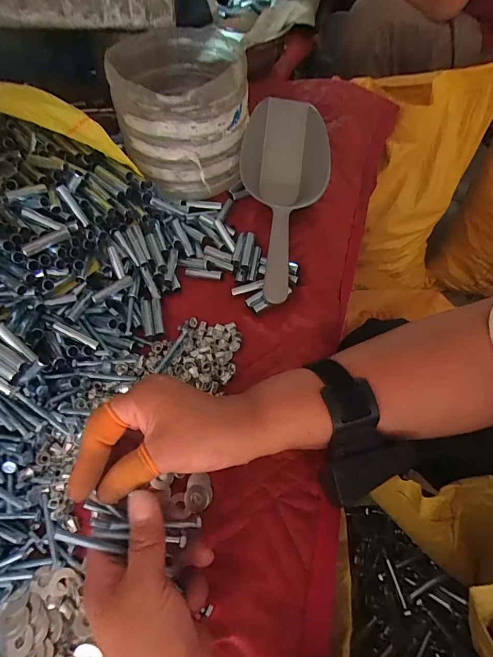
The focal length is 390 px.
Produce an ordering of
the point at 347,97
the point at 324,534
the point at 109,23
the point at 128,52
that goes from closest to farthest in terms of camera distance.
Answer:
the point at 324,534
the point at 128,52
the point at 109,23
the point at 347,97

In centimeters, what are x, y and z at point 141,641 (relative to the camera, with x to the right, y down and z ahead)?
(-5.5, 16.4, 20.6)

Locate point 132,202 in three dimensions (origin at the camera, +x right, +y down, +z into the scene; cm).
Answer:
(-13.2, -14.6, 45.1)

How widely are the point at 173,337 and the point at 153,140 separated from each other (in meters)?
0.218

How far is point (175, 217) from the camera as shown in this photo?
0.476 metres

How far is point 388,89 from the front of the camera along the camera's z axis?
722mm

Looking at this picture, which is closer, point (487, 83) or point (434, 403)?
point (434, 403)

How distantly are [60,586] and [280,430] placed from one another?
220 millimetres

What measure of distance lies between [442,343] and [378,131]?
1.570 ft

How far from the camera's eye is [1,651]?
287 millimetres

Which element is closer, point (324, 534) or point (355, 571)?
point (324, 534)

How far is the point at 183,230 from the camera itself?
0.473 m

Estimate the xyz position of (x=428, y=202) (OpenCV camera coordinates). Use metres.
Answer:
(0.361, -0.251, 0.781)

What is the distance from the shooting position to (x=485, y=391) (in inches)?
11.76

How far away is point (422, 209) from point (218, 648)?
0.779 m

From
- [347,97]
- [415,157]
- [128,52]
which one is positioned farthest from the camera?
[415,157]

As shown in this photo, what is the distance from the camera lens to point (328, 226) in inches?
19.14

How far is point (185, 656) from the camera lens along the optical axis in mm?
207

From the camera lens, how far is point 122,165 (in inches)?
17.61

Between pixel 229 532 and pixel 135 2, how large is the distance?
612 mm

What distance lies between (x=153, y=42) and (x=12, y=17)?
0.653 ft

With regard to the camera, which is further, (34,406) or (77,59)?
(77,59)

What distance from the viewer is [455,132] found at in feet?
2.278
